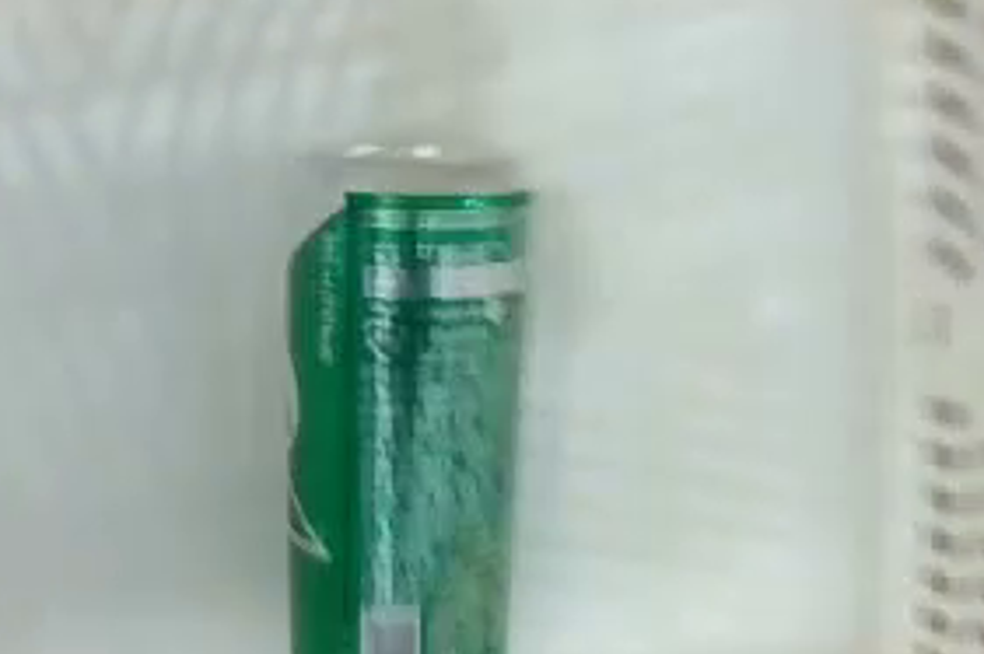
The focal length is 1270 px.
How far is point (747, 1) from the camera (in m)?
0.282
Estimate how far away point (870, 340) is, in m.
0.314
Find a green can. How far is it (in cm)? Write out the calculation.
Pixel: (407, 470)
Endpoints: (289, 454), (516, 462)
Span in the image = √((516 - 289)² + (462 - 454)²) = 227 px
Real span ≈ 5.1 cm
Distance from the camera = focal length · real span / span in the image = 1270 · 5.1 / 227 = 28.5 cm
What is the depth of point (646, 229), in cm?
29.9
